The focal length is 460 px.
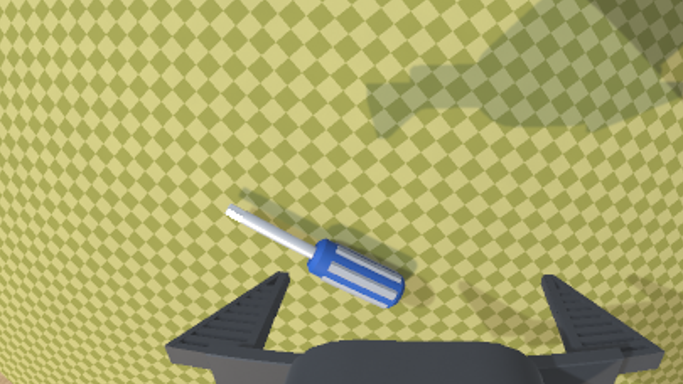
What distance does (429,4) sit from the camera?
21.1 cm

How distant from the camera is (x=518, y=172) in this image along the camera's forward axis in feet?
0.809

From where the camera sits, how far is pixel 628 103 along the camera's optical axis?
8.71 inches

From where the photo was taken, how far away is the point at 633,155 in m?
0.235

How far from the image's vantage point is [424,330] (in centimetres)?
30.4

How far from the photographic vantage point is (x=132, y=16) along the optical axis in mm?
227

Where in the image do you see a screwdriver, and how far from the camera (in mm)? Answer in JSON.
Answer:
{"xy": [334, 263], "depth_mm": 258}

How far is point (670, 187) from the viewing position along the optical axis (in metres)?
0.241

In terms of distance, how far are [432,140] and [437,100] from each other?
2.3cm

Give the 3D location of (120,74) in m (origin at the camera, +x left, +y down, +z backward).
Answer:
(0.131, -0.065, -0.243)

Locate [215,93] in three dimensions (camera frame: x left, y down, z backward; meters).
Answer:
(0.071, -0.053, -0.242)

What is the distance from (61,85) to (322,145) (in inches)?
6.81

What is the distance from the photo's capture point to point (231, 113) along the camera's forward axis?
247 mm
